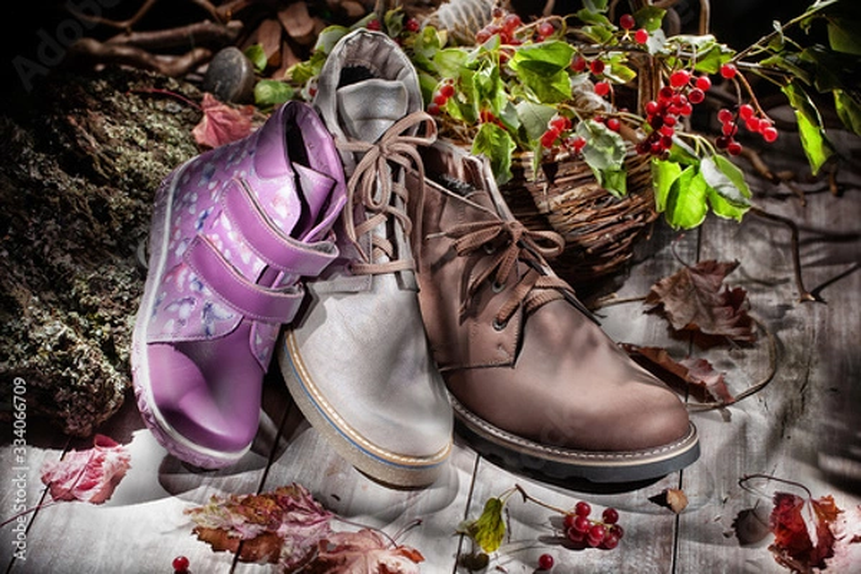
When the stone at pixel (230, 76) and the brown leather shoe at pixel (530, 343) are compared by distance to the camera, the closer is the brown leather shoe.
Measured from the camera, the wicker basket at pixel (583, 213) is 966 mm away.
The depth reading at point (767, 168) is 1173 mm.
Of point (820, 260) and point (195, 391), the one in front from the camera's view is point (195, 391).
